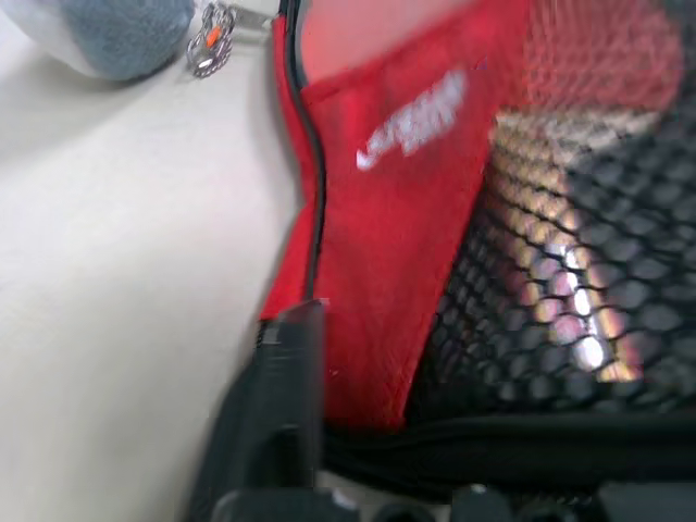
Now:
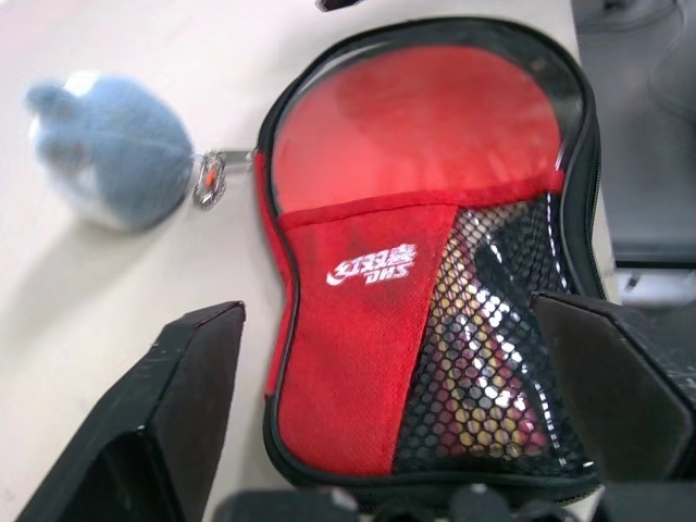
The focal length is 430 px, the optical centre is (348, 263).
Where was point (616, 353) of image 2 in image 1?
on the gripper
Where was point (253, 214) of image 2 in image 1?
[265, 91]
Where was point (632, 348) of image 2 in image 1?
on the gripper
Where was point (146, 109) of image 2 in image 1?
out of view
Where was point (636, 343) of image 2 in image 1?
on the gripper
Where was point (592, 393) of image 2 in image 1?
on the gripper
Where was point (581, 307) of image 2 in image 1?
on the gripper
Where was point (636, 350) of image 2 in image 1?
on the gripper
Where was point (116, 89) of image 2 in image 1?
out of view
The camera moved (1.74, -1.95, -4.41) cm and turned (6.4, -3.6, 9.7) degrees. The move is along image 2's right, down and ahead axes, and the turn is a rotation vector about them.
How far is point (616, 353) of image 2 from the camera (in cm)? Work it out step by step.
Match in image 1: it moves with the camera, so can't triangulate
Estimated depth ≈ 7.3 cm
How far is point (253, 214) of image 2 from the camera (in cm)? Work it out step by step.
Match in image 1: (265, 91)
Lens distortion: small
Without the rotation = (265, 91) rotated by (-6.4, 3.6, -9.7) degrees = (273, 159)
Shift in y = 159 - 214 = -55 px
Pixels from centre = 159 - 263 = -104 px
Depth = (focal length · move down - pixels from centre · move ahead) / shift = (430 · (-1.95) - (-104) · (-4.41)) / (-55) = (-838.5 - 458.64) / (-55) = -1297.14 / (-55) = 23.6 cm
